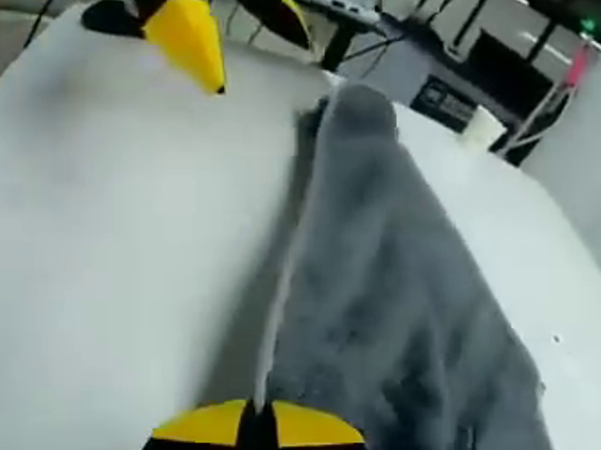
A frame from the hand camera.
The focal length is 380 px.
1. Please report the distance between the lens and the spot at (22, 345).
By my estimate, the spot at (22, 345) is 12.7 cm from the camera.
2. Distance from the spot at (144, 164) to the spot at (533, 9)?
A string stretched from the spot at (533, 9) to the spot at (144, 164) would measure 413.2 cm.
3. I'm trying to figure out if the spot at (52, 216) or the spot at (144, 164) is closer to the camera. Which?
Of the two, the spot at (52, 216) and the spot at (144, 164), the one nearest the camera is the spot at (52, 216).
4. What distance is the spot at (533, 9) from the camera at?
The range from the camera to the spot at (533, 9) is 280.3 cm.
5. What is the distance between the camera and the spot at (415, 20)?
In this image, the depth of the spot at (415, 20) is roughly 242.3 cm.
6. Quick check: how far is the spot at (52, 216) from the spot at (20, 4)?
The vector from the spot at (52, 216) to the spot at (20, 4) has a length of 125.9 cm.
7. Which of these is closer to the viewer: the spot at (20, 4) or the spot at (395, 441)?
Of the two, the spot at (20, 4) and the spot at (395, 441), the one nearest the camera is the spot at (395, 441).
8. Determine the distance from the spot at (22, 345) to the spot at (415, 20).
As the crow flies, the spot at (22, 345) to the spot at (415, 20) is 294.3 cm.
